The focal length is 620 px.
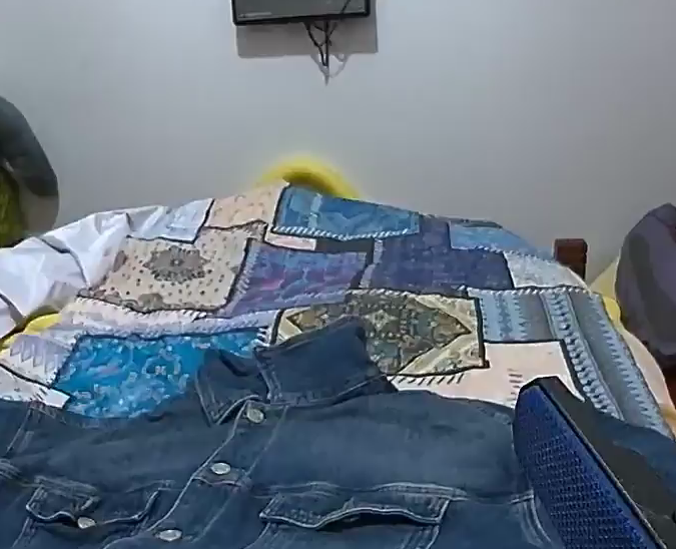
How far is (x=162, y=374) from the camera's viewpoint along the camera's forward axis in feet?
2.33

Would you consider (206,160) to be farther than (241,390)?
Yes

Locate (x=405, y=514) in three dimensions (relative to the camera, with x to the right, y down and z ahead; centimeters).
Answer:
(5.0, 16.7, 40.5)

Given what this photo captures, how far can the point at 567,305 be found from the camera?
0.77 meters

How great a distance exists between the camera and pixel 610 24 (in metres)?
1.58

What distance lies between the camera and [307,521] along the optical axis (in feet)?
1.39

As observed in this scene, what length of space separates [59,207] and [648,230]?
191.8 cm

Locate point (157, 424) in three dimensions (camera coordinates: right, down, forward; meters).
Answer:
(-0.181, 0.158, 0.604)

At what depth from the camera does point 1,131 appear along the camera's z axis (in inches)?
67.09

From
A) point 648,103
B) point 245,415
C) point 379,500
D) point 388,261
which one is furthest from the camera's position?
point 648,103

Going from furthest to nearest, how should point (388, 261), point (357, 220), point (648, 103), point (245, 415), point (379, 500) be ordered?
point (648, 103)
point (357, 220)
point (388, 261)
point (245, 415)
point (379, 500)

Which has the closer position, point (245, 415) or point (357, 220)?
point (245, 415)

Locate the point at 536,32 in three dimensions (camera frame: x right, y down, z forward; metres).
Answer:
(0.593, -0.676, 1.621)

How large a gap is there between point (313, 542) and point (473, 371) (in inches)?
11.69

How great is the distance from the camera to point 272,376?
634mm

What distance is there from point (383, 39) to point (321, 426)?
1.39 m

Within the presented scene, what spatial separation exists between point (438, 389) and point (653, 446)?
0.750 ft

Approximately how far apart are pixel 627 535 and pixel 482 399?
520 mm

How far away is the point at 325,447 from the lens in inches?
21.00

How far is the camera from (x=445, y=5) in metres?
1.62

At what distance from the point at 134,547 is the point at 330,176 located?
5.154ft

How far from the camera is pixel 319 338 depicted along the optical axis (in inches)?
25.20
